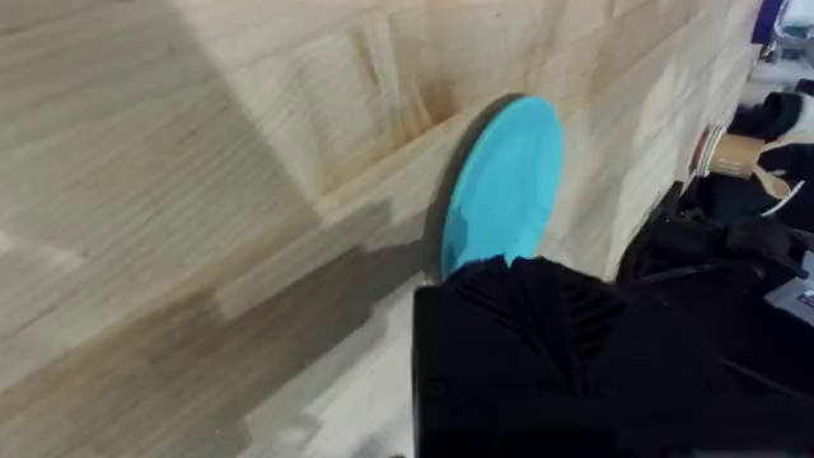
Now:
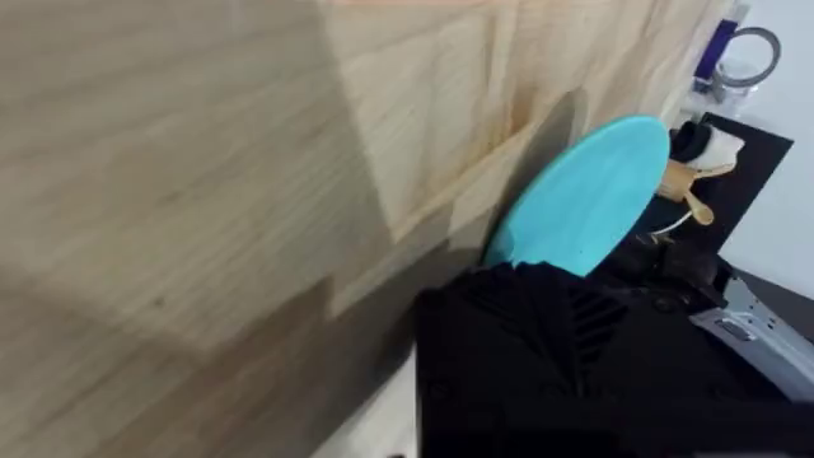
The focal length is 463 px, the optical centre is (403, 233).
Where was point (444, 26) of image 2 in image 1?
[299, 46]
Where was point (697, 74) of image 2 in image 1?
[755, 41]
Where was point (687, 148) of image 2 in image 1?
[773, 121]
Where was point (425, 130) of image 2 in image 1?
[312, 127]
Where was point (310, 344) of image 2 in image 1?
[245, 301]
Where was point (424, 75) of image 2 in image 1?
[292, 85]
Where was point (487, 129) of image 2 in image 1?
[396, 121]
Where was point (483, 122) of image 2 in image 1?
[387, 116]
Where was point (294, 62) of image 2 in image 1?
[152, 89]
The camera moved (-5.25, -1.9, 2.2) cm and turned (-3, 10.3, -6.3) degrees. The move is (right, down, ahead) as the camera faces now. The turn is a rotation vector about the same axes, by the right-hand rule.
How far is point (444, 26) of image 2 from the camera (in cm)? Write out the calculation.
In image 1: (299, 46)
Lens distortion: small
Without the rotation = (299, 46) rotated by (3, -10.3, 6.3) degrees = (228, -10)
Parallax in x = 228 - 444 = -216 px
Pixels from centre = 228 - 403 = -175 px
Depth = (focal length * move right - pixels from centre * move ahead) / parallax = (463 * (-5.25) - (-175) * 2.2) / (-216) = (-2430.75 - (-385)) / (-216) = -2045.75 / (-216) = 9.5 cm
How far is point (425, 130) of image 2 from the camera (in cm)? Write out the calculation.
In image 1: (312, 127)
Lens distortion: small
Without the rotation = (312, 127) rotated by (3, -10.3, 6.3) degrees = (234, 80)
Parallax in x = 234 - 425 = -191 px
Pixels from centre = 234 - 403 = -169 px
Depth = (focal length * move right - pixels from centre * move ahead) / parallax = (463 * (-5.25) - (-169) * 2.2) / (-191) = (-2430.75 - (-371.8)) / (-191) = -2058.95 / (-191) = 10.8 cm
